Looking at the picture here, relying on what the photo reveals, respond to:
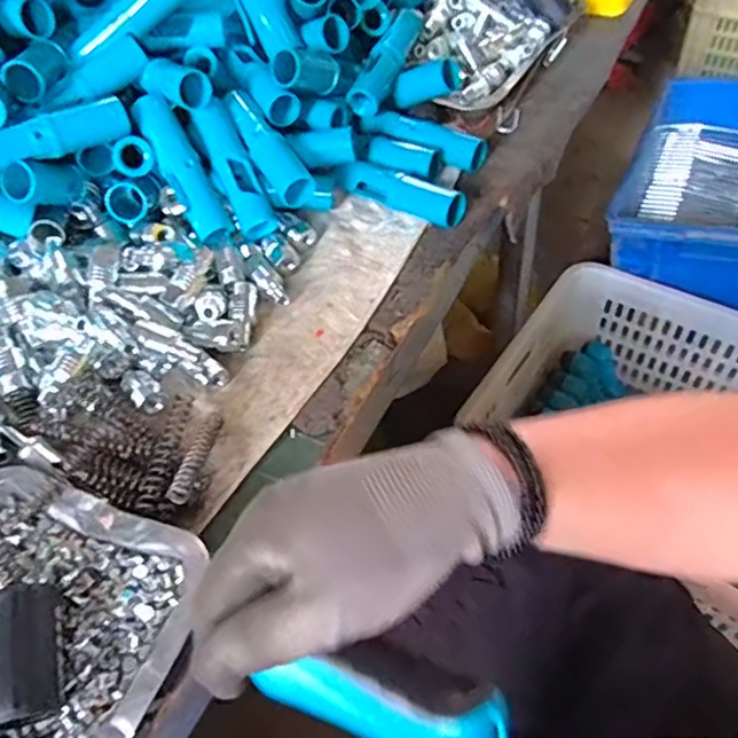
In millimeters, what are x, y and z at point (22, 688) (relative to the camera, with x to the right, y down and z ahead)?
(-162, 149, 300)

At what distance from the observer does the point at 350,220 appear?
55.8 cm

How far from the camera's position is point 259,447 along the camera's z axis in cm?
42.4

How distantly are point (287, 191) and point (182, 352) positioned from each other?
0.155 meters

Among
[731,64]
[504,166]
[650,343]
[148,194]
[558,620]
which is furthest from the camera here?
[731,64]

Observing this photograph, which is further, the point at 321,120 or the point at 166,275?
the point at 321,120

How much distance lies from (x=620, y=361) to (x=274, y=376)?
0.745m

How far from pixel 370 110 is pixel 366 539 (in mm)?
458

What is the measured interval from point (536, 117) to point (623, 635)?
0.481 m

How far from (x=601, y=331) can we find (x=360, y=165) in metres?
0.589

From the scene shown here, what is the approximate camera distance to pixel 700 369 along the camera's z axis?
94.5cm

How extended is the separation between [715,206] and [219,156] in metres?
0.838

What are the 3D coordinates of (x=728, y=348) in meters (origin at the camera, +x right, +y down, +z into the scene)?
(0.500, -0.028, 0.896)

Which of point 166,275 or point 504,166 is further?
point 504,166

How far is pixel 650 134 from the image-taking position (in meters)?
1.119

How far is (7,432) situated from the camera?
16.82 inches

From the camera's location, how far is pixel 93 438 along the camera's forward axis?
410mm

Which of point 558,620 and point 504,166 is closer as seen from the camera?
point 558,620

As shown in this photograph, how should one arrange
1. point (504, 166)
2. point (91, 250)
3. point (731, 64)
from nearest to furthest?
point (91, 250)
point (504, 166)
point (731, 64)

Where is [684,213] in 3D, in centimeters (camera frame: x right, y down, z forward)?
(50.1, -24.7, 102.2)

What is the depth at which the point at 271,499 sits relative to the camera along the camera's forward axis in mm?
269

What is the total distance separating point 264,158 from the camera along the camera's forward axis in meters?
0.524

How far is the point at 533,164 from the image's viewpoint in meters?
0.607
